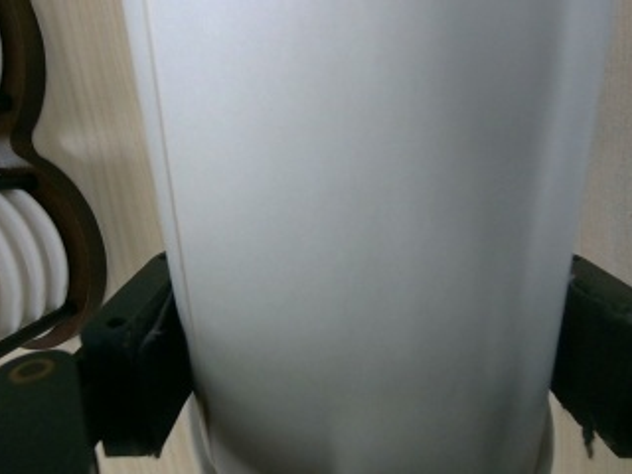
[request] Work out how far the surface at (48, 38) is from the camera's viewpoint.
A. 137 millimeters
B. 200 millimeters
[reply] B
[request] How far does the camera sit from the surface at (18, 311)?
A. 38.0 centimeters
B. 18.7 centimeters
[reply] B
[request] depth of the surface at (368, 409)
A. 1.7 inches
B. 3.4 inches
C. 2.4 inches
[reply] C
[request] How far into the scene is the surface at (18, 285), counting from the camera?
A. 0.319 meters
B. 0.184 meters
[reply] B
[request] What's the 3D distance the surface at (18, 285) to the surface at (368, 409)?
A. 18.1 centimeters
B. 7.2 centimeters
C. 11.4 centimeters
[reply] A
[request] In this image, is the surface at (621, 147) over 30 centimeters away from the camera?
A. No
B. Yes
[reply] A
